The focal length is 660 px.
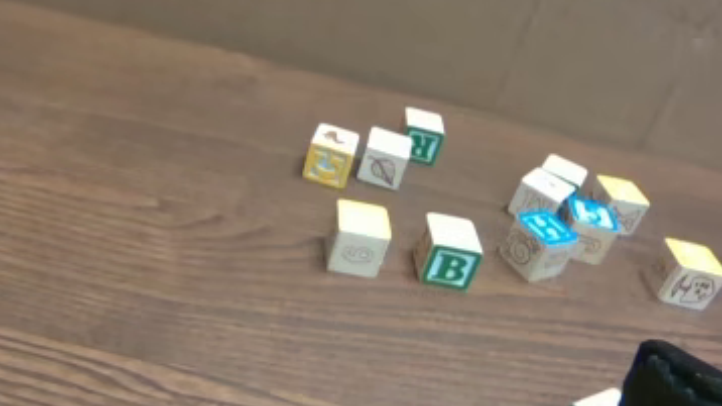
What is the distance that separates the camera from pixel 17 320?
29.3 centimetres

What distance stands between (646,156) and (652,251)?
7.07 inches

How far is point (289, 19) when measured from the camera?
0.62 meters

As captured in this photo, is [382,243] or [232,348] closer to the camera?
[232,348]

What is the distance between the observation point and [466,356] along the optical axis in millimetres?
368

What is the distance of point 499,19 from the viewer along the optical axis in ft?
2.00

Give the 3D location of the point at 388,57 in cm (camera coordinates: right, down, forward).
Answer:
(2.5, -14.1, 63.4)

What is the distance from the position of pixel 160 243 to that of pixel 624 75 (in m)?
0.47

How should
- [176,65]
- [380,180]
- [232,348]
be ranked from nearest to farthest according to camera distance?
[232,348], [380,180], [176,65]

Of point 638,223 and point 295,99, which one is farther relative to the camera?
point 295,99

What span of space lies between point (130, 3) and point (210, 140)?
0.791ft

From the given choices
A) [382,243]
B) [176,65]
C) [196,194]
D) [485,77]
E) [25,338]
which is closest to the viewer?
[25,338]

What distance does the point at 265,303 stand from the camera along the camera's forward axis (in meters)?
0.35

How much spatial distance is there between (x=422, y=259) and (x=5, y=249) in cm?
23.7

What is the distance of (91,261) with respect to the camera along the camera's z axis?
0.34 m

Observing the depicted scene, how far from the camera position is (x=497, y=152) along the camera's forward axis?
58.6 cm

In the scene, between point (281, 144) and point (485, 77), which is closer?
point (281, 144)

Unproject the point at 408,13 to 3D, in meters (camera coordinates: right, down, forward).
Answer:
(0.043, -0.177, 0.609)

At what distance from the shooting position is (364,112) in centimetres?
57.9

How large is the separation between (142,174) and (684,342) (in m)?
0.35

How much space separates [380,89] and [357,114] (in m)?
0.07

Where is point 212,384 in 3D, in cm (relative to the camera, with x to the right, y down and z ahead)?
(-6.8, 8.3, 30.1)

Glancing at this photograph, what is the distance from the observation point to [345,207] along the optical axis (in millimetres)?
393
